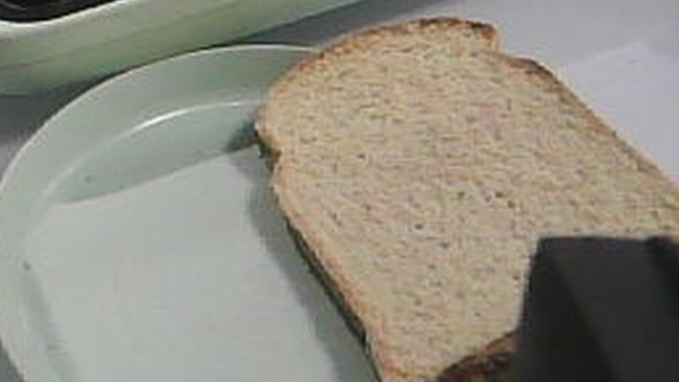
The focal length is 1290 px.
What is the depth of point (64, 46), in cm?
43.7
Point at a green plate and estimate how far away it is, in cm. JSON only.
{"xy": [161, 312], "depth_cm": 40.5}
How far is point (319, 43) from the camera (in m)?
0.51
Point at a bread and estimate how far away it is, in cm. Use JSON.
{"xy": [430, 154], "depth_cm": 42.8}
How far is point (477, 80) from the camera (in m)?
0.45
